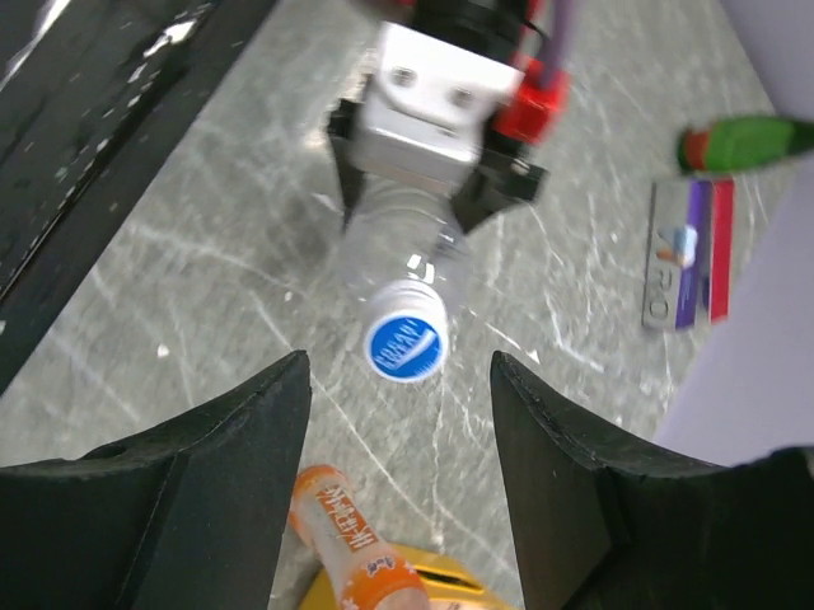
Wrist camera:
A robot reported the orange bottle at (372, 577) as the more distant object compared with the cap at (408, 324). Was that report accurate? yes
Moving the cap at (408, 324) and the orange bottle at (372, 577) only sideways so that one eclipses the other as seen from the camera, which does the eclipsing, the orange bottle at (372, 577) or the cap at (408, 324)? the cap
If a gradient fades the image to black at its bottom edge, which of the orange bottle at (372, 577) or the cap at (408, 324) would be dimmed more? the orange bottle
